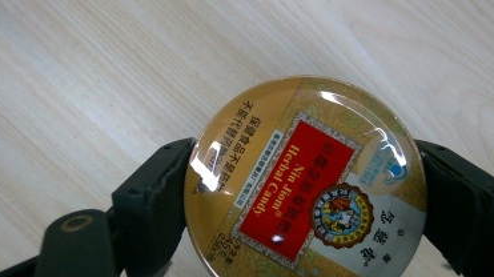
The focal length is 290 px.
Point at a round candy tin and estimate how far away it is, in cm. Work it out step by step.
Pixel: (305, 195)
Opposite edges: (185, 187), (425, 187)
Apparent span = 425 − 185 = 240 px
Real span ≈ 6.1 cm
Depth = focal length × real span ÷ apparent span = 290 × 6.1 ÷ 240 = 7.4 cm
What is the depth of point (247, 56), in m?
0.15
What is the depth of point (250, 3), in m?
0.15
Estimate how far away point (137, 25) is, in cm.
15.0
